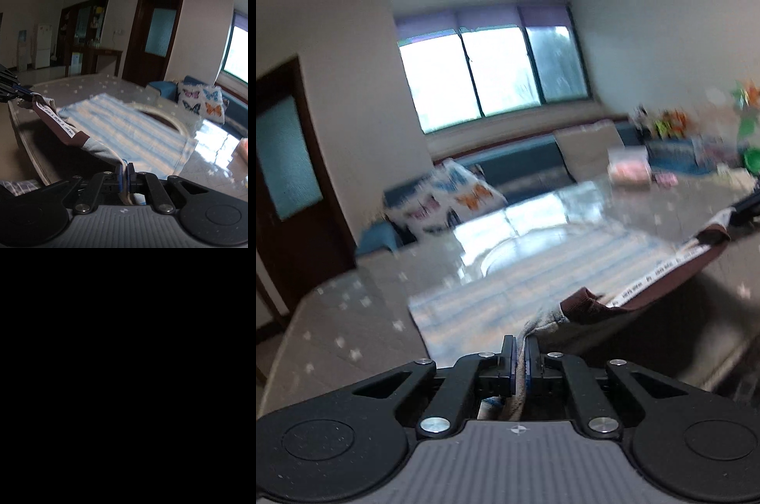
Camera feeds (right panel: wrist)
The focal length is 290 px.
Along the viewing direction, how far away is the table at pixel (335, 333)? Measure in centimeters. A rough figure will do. 46 centimeters
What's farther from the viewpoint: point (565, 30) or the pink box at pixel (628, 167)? point (565, 30)
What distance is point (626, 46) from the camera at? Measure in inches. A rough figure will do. 83 inches
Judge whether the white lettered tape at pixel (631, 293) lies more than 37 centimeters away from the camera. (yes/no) no
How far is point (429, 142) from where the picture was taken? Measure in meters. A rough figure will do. 2.46 meters
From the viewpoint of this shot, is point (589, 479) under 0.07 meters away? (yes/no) yes
